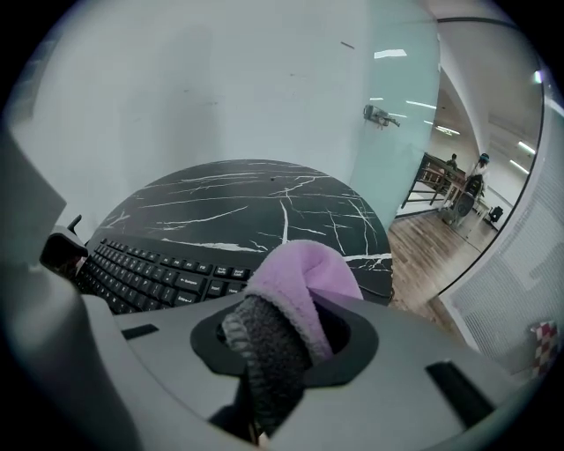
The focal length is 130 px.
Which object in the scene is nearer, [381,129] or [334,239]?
[334,239]

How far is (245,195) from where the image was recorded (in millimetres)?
311

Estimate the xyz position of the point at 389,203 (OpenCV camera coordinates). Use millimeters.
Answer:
(876, -176, 935)

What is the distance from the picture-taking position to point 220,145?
0.542 metres

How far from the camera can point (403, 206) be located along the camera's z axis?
5.126 ft

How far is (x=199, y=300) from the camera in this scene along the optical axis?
106 mm

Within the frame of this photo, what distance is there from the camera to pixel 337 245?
0.657 feet

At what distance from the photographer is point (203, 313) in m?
0.058

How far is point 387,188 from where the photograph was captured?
2.662ft

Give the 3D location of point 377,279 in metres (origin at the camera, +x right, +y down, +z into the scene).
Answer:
(0.128, 0.076, 0.152)

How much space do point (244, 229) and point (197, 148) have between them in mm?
582

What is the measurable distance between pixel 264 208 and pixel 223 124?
20.81 inches

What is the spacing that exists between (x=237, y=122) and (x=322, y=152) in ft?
1.517

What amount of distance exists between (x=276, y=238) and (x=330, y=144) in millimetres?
687

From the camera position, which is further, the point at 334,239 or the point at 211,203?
the point at 211,203

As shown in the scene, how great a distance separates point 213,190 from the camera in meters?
0.331

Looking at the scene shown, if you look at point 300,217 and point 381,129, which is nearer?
point 300,217
